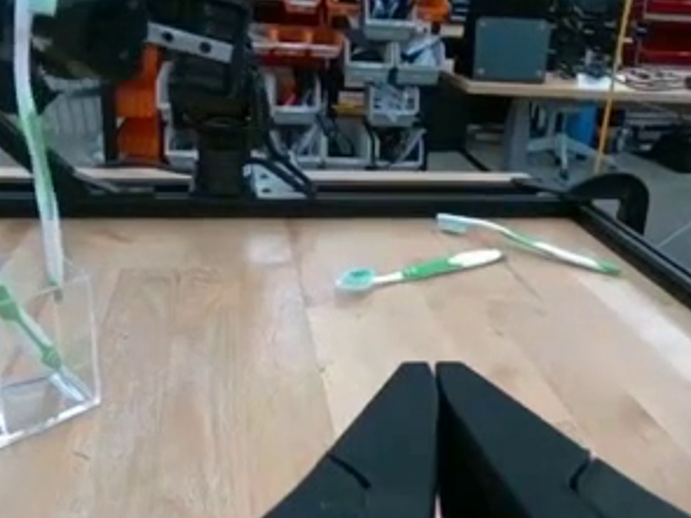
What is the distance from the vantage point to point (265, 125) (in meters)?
0.767

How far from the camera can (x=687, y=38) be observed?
4.960 m

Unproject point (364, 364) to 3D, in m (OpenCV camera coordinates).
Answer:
(0.012, 0.067, 0.482)

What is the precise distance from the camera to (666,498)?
0.370m

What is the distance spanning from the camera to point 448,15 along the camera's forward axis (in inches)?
98.13

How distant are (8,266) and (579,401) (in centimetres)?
45.0

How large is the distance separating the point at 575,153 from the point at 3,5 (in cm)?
473.0

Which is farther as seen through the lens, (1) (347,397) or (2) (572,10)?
(2) (572,10)

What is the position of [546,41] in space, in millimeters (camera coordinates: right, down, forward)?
(630, -680, 2345)

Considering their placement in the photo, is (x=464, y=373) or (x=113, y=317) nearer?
(x=464, y=373)

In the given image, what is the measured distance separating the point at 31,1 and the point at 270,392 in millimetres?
243

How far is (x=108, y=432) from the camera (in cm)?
40.0

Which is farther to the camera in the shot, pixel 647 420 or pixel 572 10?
pixel 572 10

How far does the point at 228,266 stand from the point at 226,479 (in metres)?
0.284

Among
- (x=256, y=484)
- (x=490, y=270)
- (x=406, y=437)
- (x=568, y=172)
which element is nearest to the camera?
(x=406, y=437)

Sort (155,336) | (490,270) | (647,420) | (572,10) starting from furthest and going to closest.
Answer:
(572,10) > (490,270) > (155,336) > (647,420)

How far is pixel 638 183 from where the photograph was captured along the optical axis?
31.70 inches

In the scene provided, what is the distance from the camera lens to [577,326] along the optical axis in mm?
552

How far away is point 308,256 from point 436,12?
1.872 meters

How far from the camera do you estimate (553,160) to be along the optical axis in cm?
476.4

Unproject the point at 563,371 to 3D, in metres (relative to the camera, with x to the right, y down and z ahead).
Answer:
(0.141, 0.073, 0.486)

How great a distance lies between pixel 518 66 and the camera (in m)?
2.365

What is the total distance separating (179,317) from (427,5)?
6.602 feet
